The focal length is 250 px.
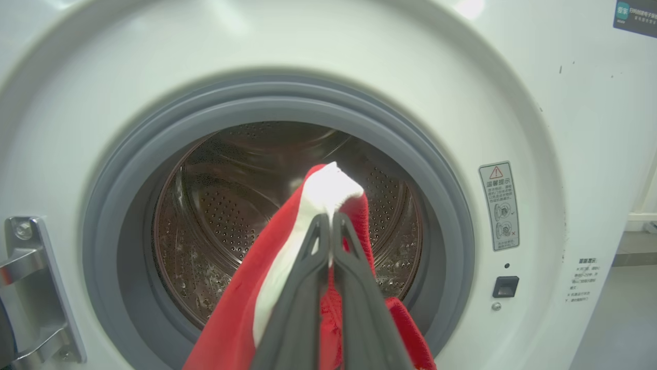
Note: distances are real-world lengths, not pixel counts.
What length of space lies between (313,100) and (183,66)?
88 millimetres

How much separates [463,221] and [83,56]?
29.8 centimetres

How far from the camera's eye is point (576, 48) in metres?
0.15

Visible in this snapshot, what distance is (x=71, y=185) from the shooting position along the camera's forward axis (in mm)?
183

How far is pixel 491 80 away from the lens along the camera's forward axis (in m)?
0.17

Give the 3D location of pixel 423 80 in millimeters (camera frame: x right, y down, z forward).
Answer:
(66, -72, 176)

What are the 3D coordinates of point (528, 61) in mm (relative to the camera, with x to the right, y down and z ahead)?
(130, -81, 161)

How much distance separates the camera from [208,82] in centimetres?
16.8

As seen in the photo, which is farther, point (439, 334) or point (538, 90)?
point (439, 334)

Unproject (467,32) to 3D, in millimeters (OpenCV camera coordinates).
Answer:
(90, -98, 162)

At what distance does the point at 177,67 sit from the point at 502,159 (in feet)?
0.79

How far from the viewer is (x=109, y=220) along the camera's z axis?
19.1 cm

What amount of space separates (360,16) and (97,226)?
0.25m

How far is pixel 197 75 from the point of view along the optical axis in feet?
0.55

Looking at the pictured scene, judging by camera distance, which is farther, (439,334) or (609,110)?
(439,334)

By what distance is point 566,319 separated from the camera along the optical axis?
0.21m

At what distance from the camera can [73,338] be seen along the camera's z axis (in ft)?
0.70

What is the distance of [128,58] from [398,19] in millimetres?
178

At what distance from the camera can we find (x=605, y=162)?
0.580 ft

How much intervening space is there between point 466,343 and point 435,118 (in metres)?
0.22
